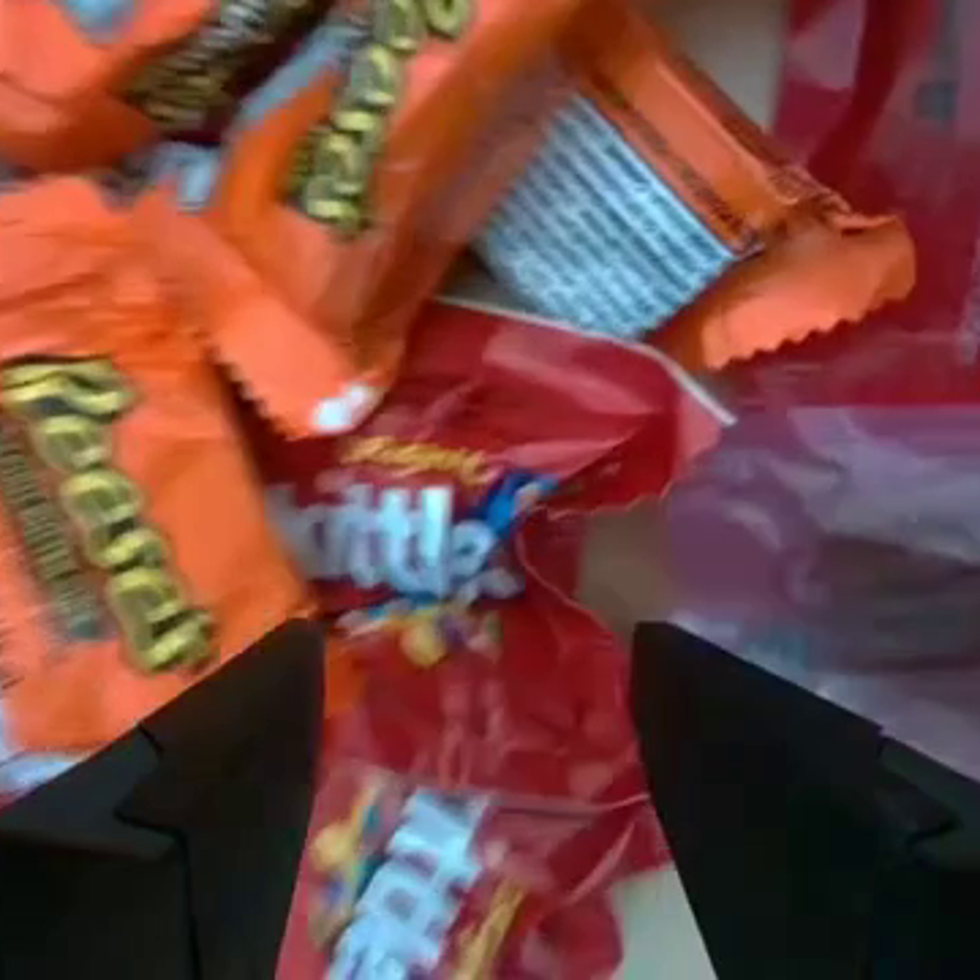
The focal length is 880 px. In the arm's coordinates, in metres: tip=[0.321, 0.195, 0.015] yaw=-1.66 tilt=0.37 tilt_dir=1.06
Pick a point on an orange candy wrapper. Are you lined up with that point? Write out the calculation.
Orange candy wrapper: at (28, 404)
Going straight down, the gripper lands at: (495, 630)
Offset right in the picture ≈ -0.059 m
Offset up in the picture ≈ 0.029 m
Picture right, in the arm's axes = (cos(yaw), sin(yaw)) = (cos(-1.66), sin(-1.66)) = (-0.089, -0.996)
Picture up, in the arm's axes = (-sin(yaw), cos(yaw)) = (0.996, -0.089)
Move = offset right * picture right + offset up * picture up = -0.059 * (-0.089, -0.996) + 0.029 * (0.996, -0.089) = (0.034, 0.056) m
New position = tip + move = (0.321, 0.195) + (0.034, 0.056) = (0.355, 0.251) m
Length of the move = sqrt(0.034^2 + 0.056^2) = 0.066 m
Lined up (within 0.02 m)? 0.066 >= 0.02, so no
